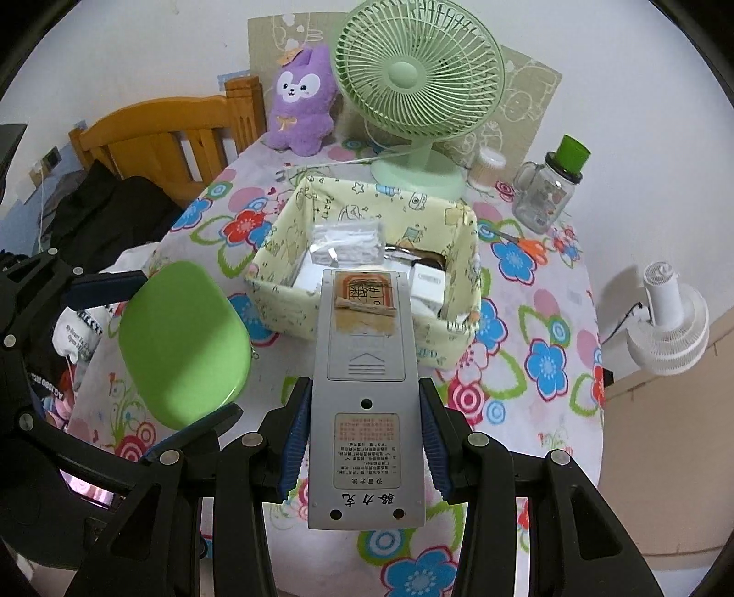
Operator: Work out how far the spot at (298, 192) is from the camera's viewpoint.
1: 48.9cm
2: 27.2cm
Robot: 2
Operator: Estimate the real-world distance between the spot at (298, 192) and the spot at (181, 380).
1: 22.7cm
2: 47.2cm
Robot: 1
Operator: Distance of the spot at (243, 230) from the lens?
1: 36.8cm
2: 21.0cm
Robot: 1
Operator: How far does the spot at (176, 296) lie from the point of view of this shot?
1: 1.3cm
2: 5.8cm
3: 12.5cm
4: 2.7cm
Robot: 3
